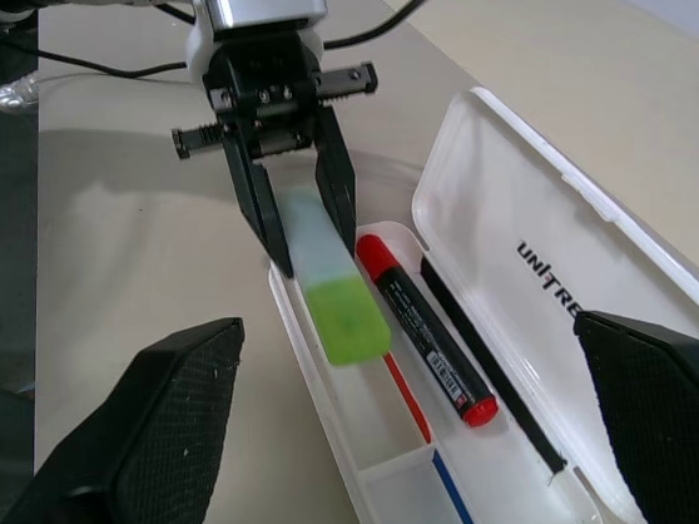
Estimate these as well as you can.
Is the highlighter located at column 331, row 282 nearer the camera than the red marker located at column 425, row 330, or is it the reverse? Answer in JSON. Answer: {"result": "highlighter"}
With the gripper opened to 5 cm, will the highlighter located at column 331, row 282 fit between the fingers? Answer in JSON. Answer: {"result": true}
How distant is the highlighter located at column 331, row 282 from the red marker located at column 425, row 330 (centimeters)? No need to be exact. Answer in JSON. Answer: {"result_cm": 6}
